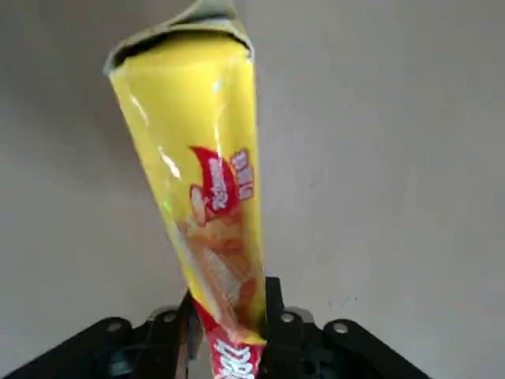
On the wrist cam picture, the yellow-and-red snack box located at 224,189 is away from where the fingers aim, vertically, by 6 cm up.
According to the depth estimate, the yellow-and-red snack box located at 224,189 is 8 cm from the camera.
